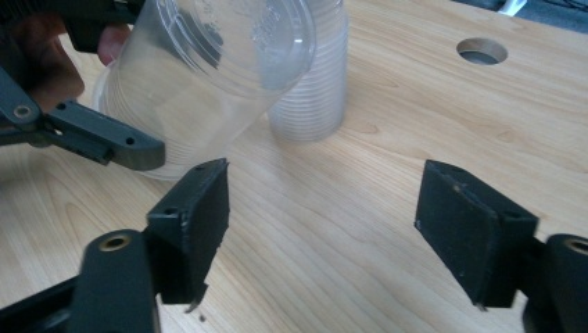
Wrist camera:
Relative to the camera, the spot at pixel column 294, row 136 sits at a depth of 0.263 meters.
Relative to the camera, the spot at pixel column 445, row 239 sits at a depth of 0.087 meters.
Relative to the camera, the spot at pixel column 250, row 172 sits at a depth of 0.254 meters.
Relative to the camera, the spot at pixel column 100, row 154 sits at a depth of 0.116 meters.
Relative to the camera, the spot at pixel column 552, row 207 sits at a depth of 0.212 meters.
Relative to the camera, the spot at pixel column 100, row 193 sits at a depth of 0.251 meters.
